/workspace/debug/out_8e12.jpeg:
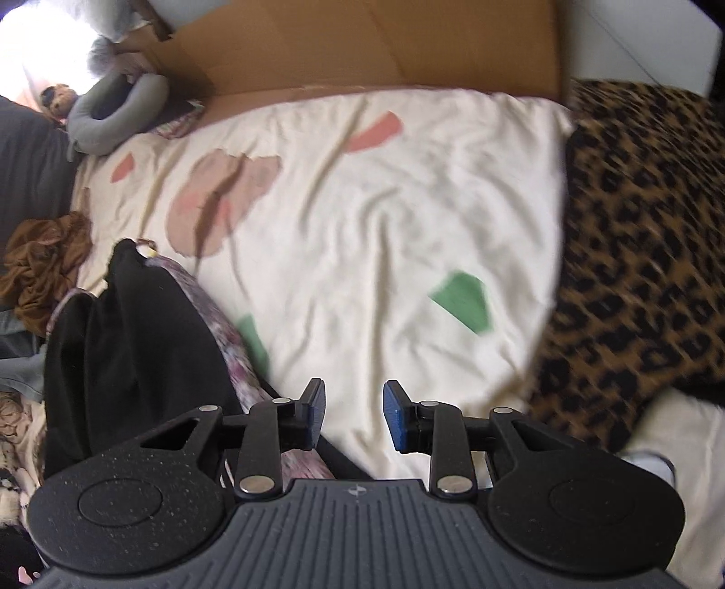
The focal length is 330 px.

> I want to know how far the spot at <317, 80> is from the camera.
49.1 centimetres.
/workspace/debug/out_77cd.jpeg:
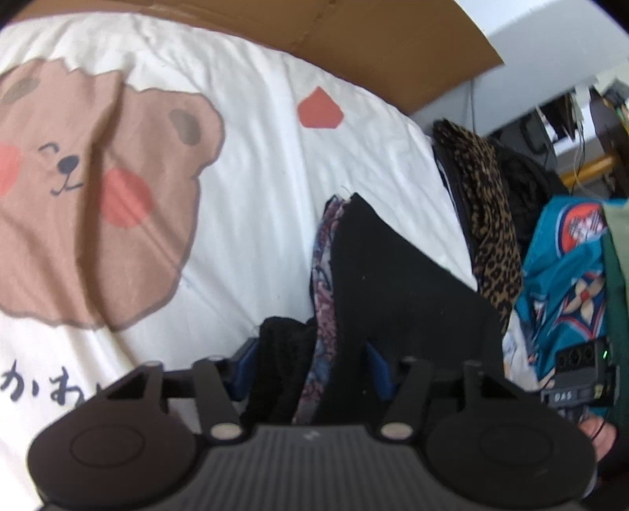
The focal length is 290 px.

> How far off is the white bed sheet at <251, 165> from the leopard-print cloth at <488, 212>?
30.9 centimetres.
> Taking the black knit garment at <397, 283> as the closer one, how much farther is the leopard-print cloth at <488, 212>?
12.1 centimetres.
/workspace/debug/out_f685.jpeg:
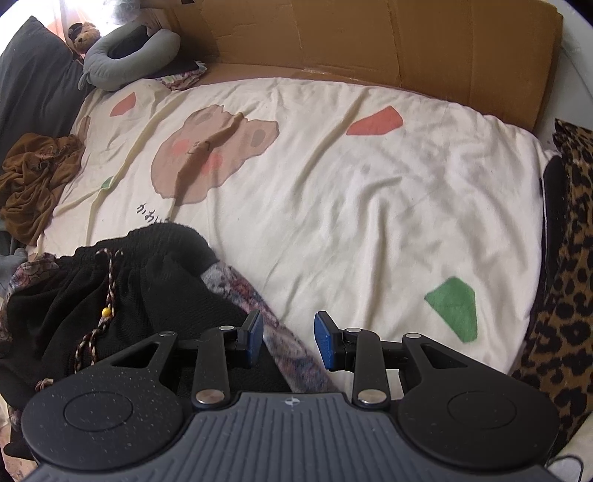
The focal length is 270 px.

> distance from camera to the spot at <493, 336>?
16.9 centimetres.
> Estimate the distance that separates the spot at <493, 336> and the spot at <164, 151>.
48.6 centimetres.
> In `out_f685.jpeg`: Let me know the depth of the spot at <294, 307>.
23.0 centimetres.
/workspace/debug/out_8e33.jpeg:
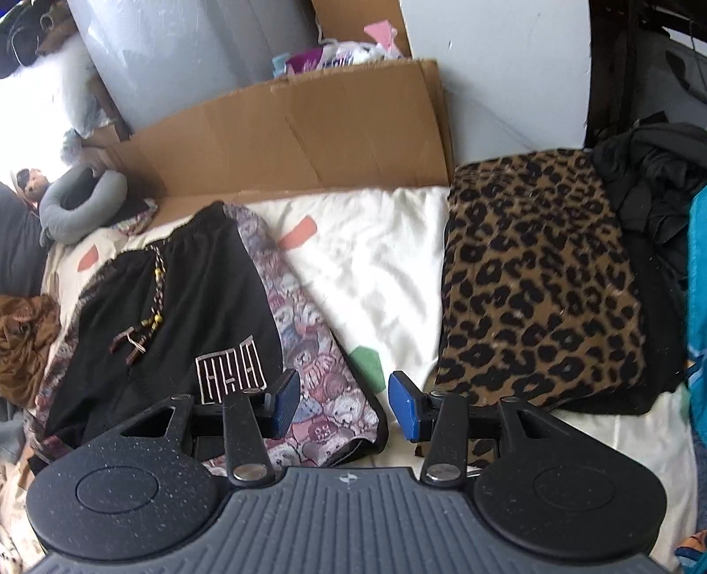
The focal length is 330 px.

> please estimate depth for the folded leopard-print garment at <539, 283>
24.9 centimetres.
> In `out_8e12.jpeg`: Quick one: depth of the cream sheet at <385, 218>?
32.4 centimetres.
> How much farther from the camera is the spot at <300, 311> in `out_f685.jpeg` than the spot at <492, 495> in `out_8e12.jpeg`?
17.5 centimetres.
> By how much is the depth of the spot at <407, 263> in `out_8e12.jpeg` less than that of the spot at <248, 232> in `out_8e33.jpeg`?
17.7 centimetres.
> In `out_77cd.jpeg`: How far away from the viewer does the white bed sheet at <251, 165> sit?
19.2 centimetres.
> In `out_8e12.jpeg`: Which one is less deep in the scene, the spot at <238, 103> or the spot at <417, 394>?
The spot at <417, 394>.
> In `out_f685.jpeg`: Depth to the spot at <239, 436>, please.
4.5 centimetres.
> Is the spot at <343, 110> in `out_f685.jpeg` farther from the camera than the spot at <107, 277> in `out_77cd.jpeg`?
Yep.
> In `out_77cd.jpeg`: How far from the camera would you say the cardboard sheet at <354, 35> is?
27.6 centimetres.
